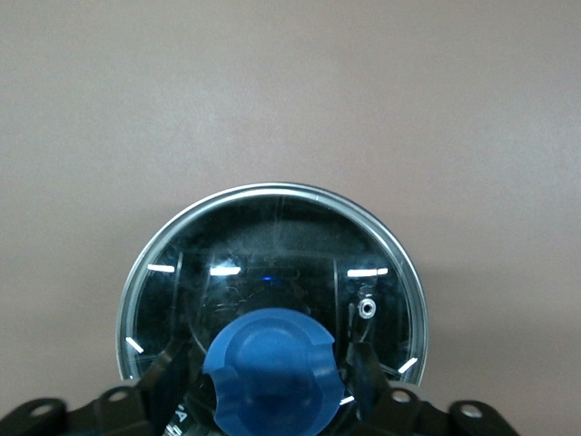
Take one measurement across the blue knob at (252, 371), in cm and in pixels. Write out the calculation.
Physical size: about 5.7 cm
Opposite edges: (203, 371), (338, 371)
Size in pixels = 338 - 203 = 135 px
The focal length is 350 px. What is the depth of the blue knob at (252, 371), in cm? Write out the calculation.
Depth = focal length * physical size / size in pixels = 350 * 5.7 / 135 = 14.8 cm
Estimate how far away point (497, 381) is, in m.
0.29
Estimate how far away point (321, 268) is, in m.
0.20
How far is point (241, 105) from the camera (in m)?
0.27
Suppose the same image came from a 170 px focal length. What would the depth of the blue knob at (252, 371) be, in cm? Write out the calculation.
Depth = focal length * physical size / size in pixels = 170 * 5.7 / 135 = 7.2 cm
